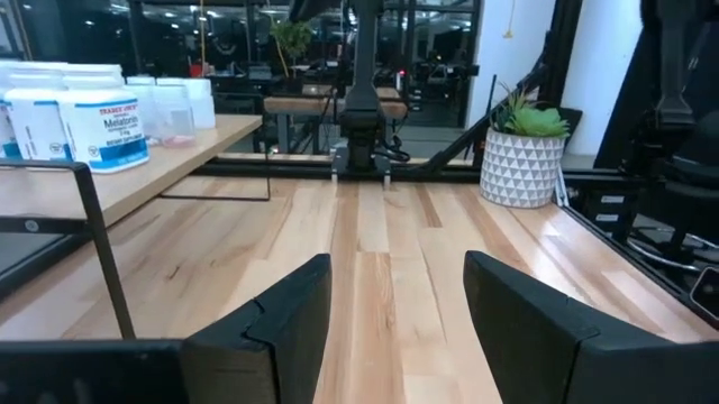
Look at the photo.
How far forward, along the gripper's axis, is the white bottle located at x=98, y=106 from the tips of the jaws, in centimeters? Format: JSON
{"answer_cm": 18.9}
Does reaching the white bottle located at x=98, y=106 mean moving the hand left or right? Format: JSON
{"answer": "left"}
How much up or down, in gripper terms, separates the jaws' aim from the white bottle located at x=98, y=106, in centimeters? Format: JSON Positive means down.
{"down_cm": -3.3}
